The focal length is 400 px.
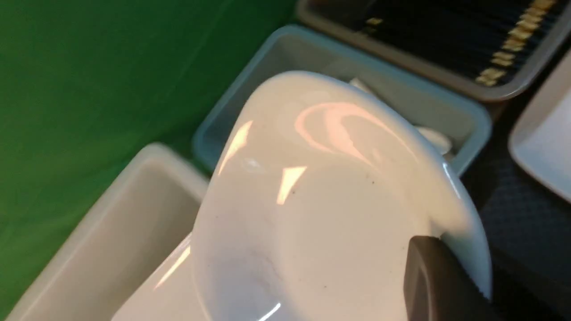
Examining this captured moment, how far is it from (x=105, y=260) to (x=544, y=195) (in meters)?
0.519

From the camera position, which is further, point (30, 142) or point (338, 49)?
point (338, 49)

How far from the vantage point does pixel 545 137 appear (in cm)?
41.0

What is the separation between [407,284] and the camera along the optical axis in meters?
0.117

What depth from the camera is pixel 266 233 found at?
0.575ft

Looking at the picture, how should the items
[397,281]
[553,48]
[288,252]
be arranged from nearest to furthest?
[397,281]
[288,252]
[553,48]

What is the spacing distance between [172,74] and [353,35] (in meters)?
0.219

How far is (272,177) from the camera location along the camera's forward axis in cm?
17.0

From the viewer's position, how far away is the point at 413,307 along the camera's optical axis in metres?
0.108

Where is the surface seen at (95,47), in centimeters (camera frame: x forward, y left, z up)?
(39.9, 18.9, 11.6)

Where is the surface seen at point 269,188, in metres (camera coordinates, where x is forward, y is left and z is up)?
(0.172, 0.008, -0.010)

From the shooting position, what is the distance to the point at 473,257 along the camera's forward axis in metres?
0.101

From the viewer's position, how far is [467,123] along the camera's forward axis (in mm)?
405

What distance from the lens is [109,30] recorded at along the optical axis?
15.70 inches

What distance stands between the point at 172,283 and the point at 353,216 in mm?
428

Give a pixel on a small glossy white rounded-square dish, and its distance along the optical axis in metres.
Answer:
(330, 200), 0.157 metres

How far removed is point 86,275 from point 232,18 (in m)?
0.374

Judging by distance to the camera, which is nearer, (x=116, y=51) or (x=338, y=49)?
(x=116, y=51)
